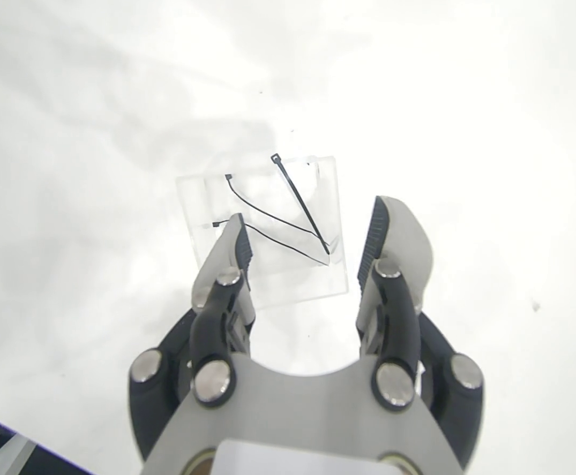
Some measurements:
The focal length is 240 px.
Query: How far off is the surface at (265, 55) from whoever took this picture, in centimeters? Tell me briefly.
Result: From where the picture was taken, the surface at (265, 55) is about 15.3 centimeters away.
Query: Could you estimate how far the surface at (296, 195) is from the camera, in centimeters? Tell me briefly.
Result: The camera is separated from the surface at (296, 195) by 18.3 centimeters.
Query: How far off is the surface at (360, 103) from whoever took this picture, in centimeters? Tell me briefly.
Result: In camera coordinates, the surface at (360, 103) has a depth of 16.3 centimeters.
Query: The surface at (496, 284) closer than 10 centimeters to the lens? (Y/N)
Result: N
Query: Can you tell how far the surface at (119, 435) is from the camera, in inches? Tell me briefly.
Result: The estimated depth of the surface at (119, 435) from the camera is 9.5 inches.
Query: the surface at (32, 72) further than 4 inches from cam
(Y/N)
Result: Y
